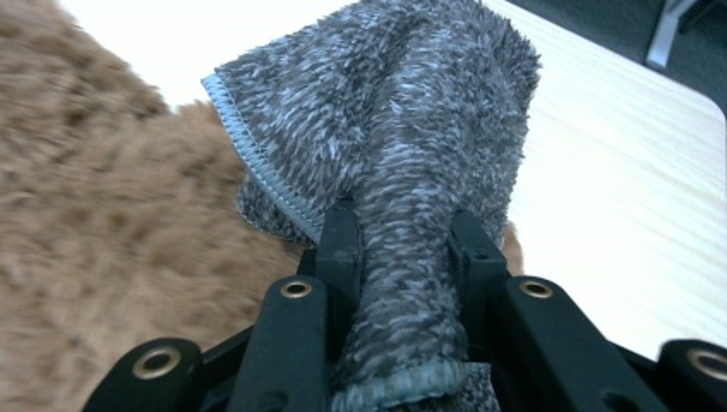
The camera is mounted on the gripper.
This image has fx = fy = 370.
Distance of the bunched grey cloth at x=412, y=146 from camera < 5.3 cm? No.
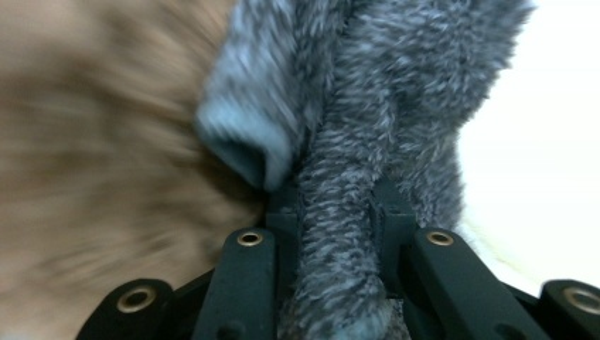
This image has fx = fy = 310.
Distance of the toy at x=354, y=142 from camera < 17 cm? Yes.
